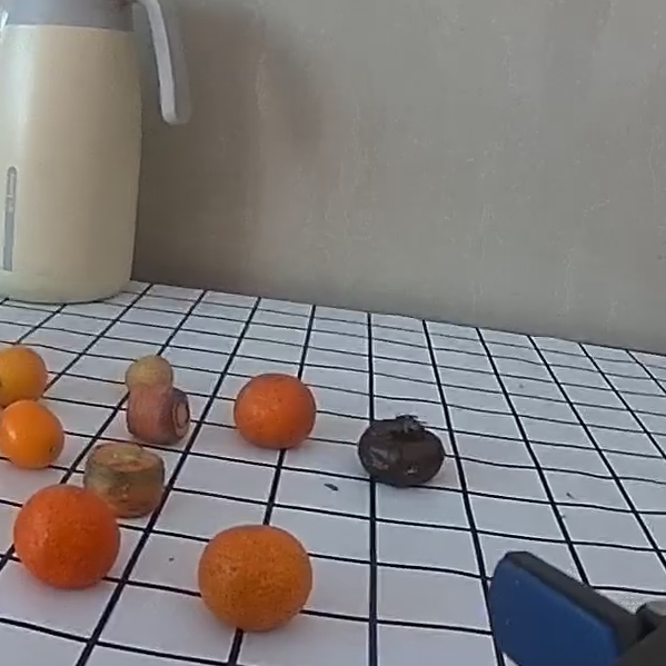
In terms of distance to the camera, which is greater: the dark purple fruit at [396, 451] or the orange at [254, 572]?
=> The dark purple fruit is more distant.
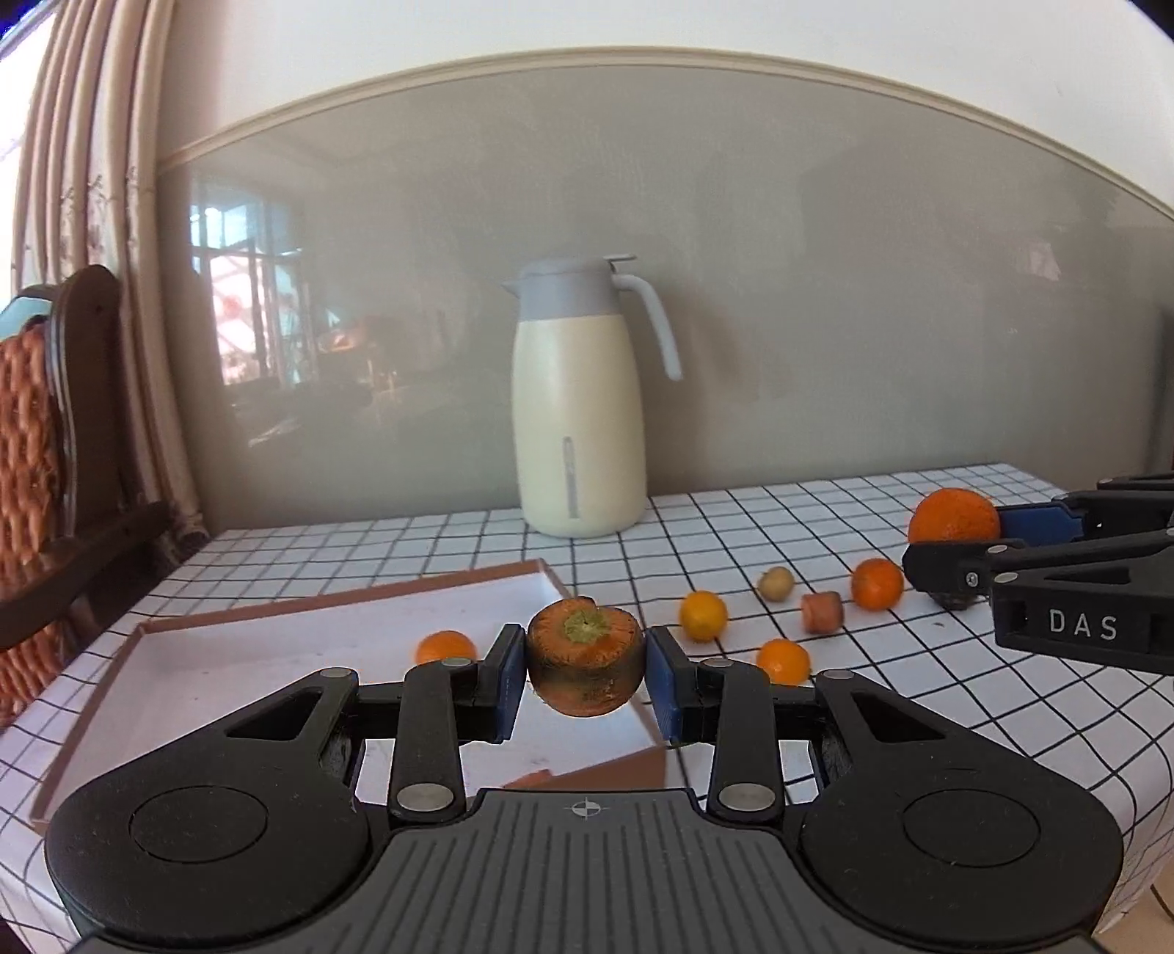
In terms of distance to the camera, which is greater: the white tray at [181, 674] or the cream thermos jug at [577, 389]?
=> The cream thermos jug is more distant.
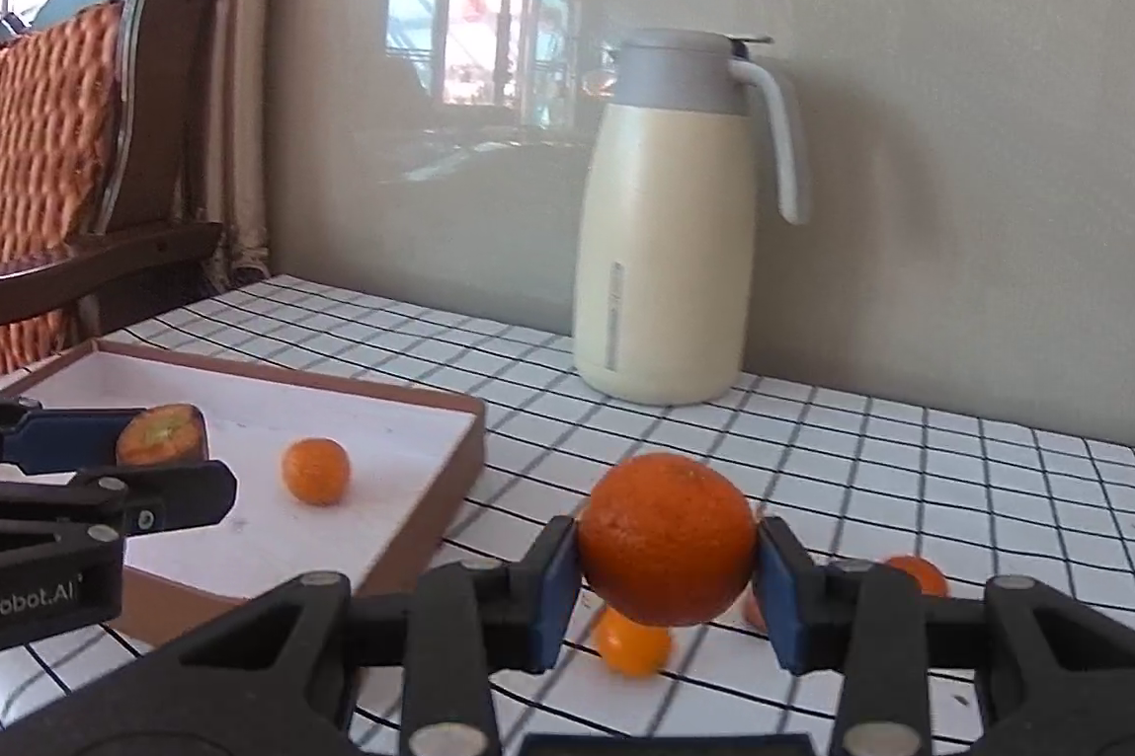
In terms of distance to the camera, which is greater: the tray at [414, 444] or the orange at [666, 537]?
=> The tray is more distant.
